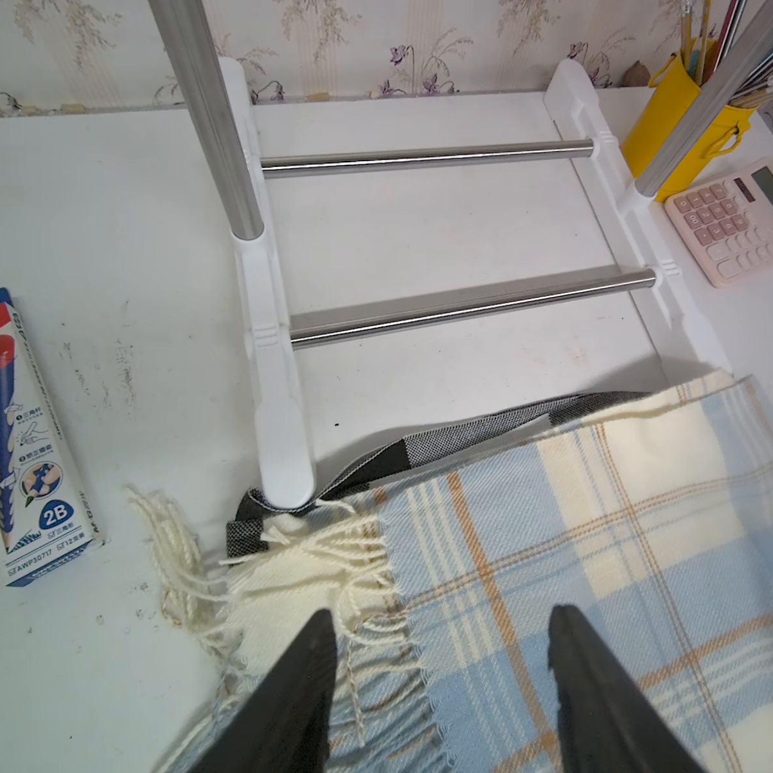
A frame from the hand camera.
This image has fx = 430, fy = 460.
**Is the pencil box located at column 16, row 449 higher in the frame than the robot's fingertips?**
Yes.

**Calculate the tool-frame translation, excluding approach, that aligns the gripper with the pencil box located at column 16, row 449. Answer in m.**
Move the gripper 0.281 m left and 0.075 m down.

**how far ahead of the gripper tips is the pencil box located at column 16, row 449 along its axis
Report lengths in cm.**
Something like 17.0 cm.

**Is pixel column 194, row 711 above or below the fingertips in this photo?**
Pixel column 194, row 711 appears below the fingertips in the photo.

